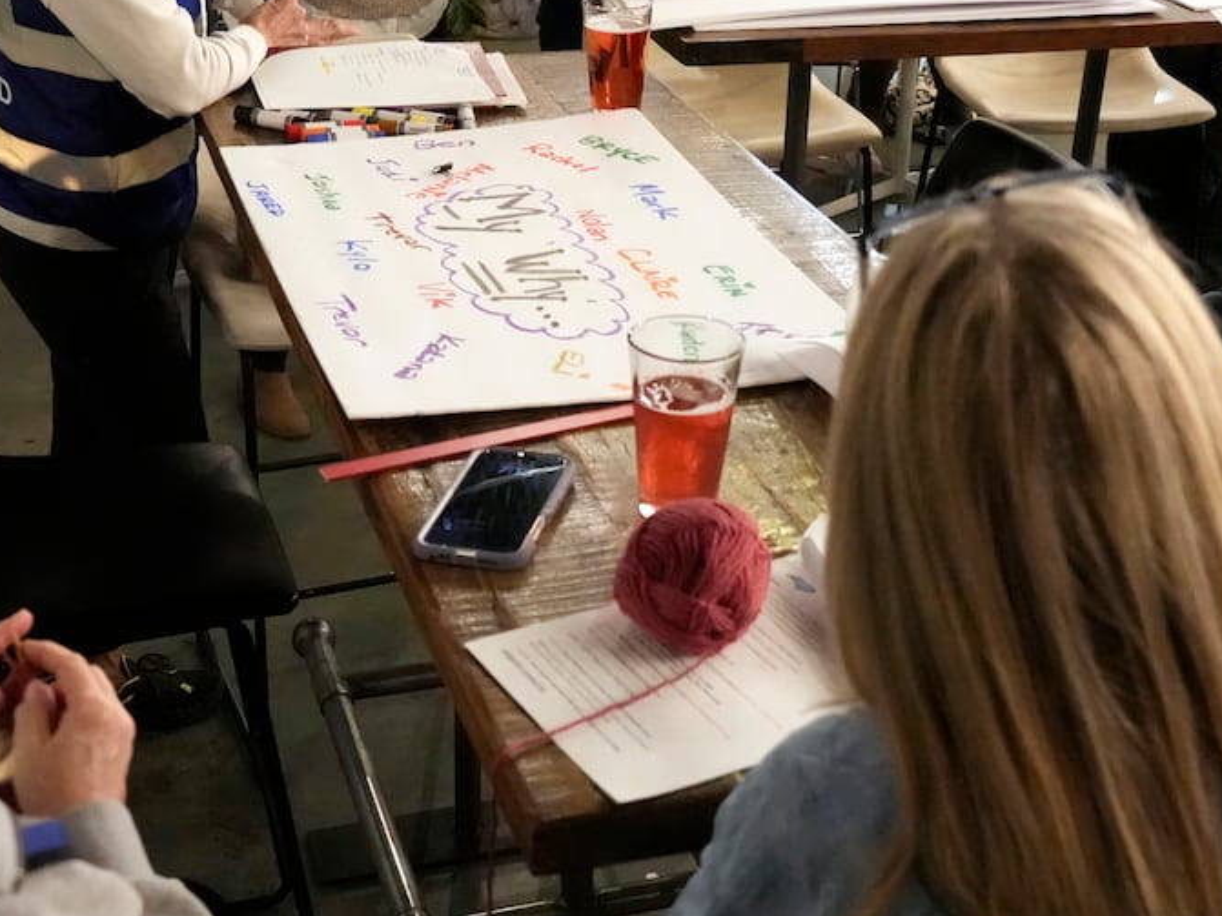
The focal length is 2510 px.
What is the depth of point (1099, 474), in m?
1.514
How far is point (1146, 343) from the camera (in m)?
1.523
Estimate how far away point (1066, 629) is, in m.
1.528
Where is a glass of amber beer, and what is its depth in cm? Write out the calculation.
Position in the image: (682, 403)
Endpoints: (667, 503), (691, 315)
Size in the image = √((691 - 667)² + (503 - 315)²) = 190 px
True size ≈ 16.3 cm
Distance = focal length · true size / size in the image = 2510 · 16.3 / 190 = 215.3 cm
